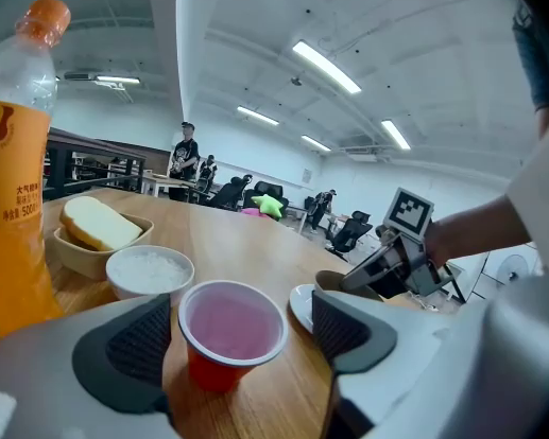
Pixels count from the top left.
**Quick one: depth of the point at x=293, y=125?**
513 cm

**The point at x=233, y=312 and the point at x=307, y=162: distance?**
746 cm

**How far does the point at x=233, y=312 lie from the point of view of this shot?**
12 cm

